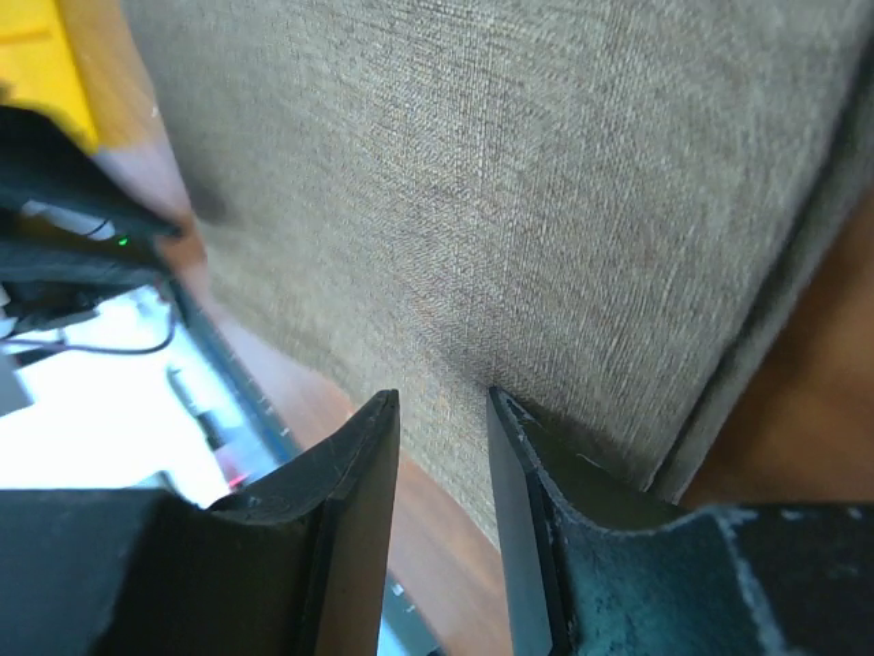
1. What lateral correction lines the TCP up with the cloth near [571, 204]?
Right: 0.024 meters.
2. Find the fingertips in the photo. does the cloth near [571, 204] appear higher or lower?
Higher.
